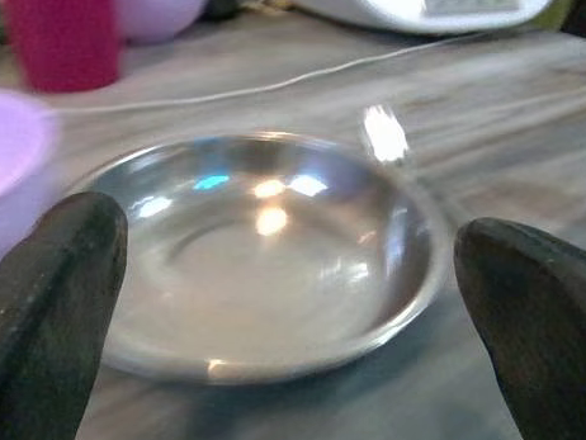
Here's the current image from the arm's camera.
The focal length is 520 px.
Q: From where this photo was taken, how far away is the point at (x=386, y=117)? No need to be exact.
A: ~377 millimetres
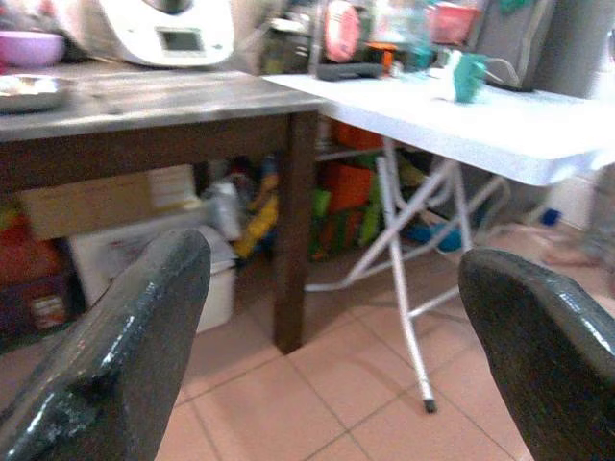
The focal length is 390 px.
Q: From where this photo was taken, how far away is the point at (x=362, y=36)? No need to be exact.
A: ~1166 millimetres
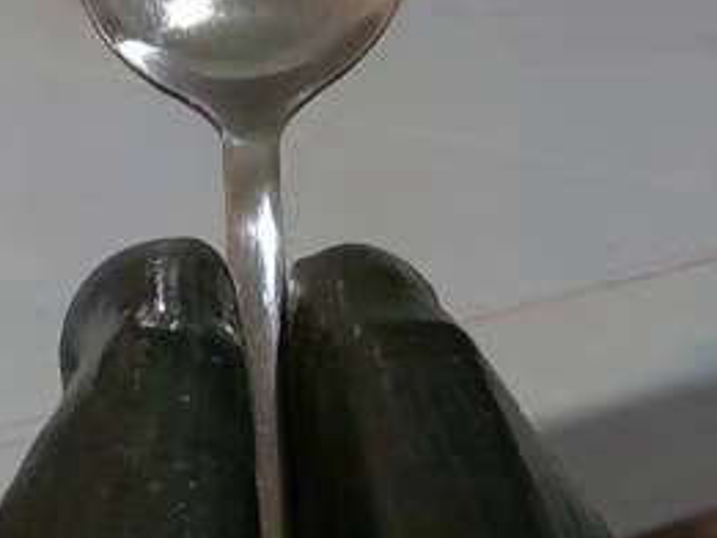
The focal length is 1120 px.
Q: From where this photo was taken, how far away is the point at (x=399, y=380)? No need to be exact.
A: ~73 millimetres
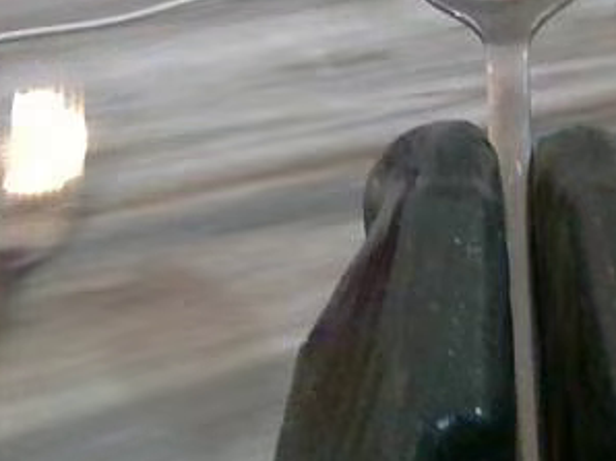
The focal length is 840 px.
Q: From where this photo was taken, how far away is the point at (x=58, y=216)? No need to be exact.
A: ~275 millimetres
